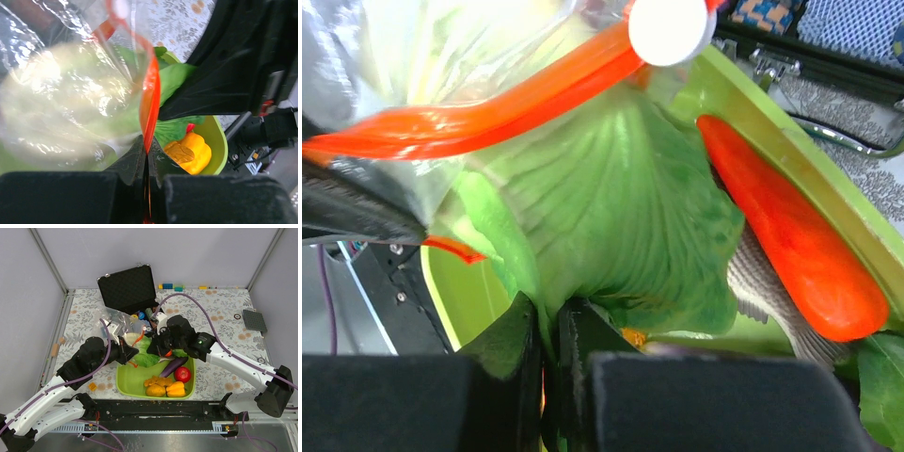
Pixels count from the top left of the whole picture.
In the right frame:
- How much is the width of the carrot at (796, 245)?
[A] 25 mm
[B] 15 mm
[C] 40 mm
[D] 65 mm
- C
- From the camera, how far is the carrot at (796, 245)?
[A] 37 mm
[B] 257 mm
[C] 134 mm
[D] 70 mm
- B
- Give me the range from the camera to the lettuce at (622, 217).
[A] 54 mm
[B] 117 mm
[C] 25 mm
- B
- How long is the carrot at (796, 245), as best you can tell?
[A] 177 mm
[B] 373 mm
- A
